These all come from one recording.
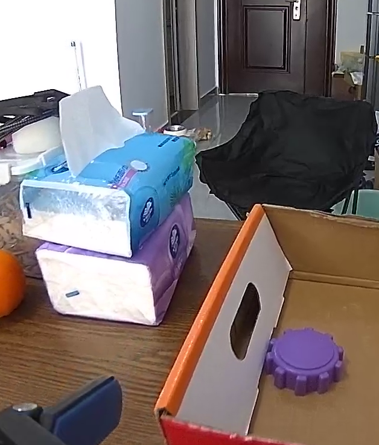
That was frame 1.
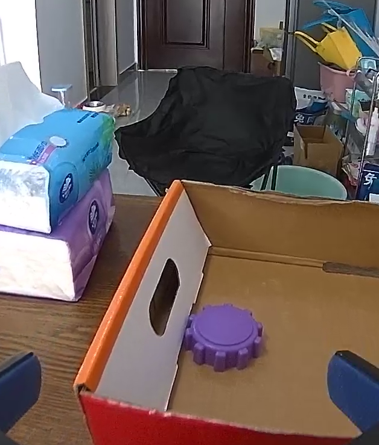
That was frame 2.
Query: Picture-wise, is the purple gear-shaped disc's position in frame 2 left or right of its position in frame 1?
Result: left
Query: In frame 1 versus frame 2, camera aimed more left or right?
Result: left
